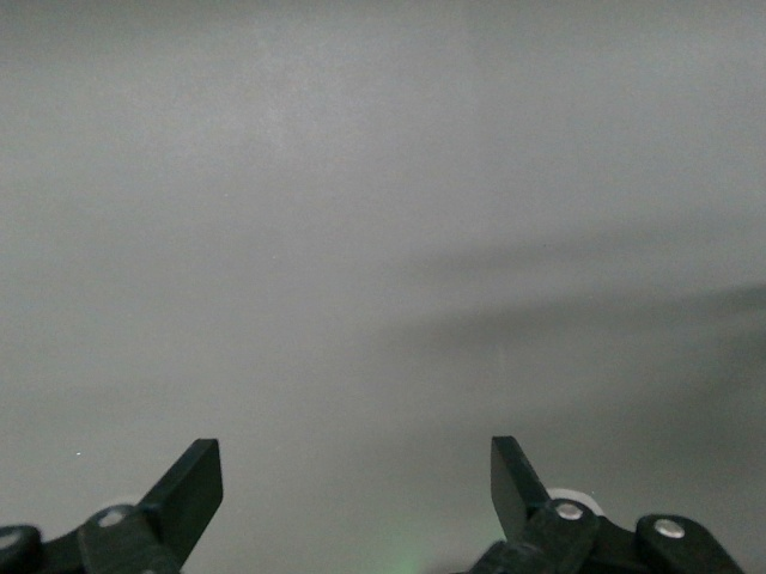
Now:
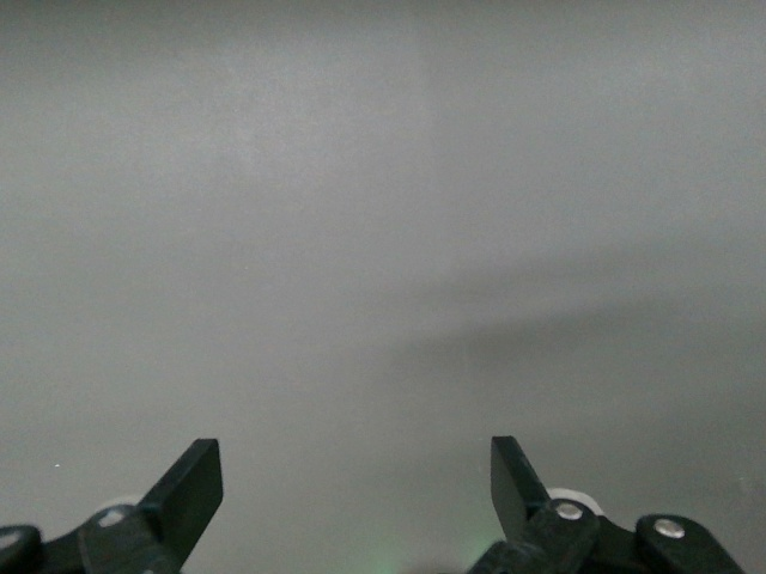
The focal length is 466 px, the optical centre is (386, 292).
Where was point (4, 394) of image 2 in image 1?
[24, 381]
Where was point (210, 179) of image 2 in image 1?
[237, 163]
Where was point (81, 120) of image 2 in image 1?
[101, 96]
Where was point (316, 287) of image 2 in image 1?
[347, 279]
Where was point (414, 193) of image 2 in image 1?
[455, 181]
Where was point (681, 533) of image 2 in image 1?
on the gripper
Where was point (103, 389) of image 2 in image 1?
[124, 379]
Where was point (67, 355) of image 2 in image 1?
[87, 344]
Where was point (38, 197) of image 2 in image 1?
[57, 179]
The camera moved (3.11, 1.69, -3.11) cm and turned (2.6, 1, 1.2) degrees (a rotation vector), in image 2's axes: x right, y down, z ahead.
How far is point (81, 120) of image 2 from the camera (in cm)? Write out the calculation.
Match in image 1: (101, 96)
Lens distortion: small
With the camera's turn undone = (101, 96) rotated by (-2.6, -1, -1.2) degrees = (91, 124)
Disparity in x = 91 - 81 = 10 px
Pixels from centre = 91 - 386 = -295 px
Depth = (focal length * move right - pixels from centre * move ahead) / disparity = (466 * 3.11 - (-295) * (-3.11)) / 10 = (1449.26 - 917.45) / 10 = 531.81 / 10 = 53.2 cm
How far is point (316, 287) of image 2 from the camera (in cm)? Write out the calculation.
Match in image 1: (347, 279)
Lens distortion: small
With the camera's turn undone = (347, 279) rotated by (-2.6, -1, -1.2) degrees = (339, 301)
Disparity in x = 339 - 316 = 23 px
Pixels from centre = 339 - 386 = -47 px
Depth = (focal length * move right - pixels from centre * move ahead) / disparity = (466 * 3.11 - (-47) * (-3.11)) / 23 = (1449.26 - 146.17) / 23 = 1303.09 / 23 = 56.7 cm
